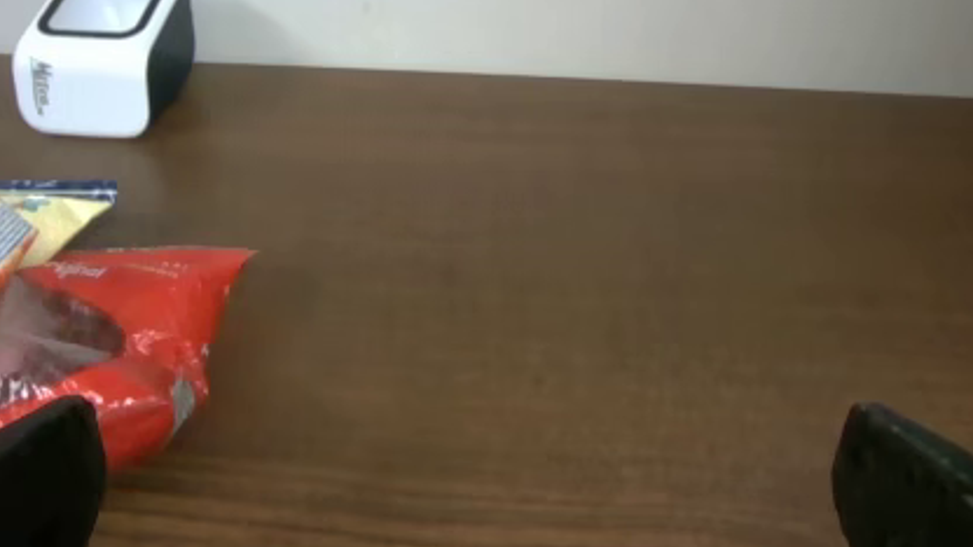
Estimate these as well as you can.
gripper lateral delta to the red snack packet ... Left: 14.6 cm.
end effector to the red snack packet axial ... 17.5 cm.
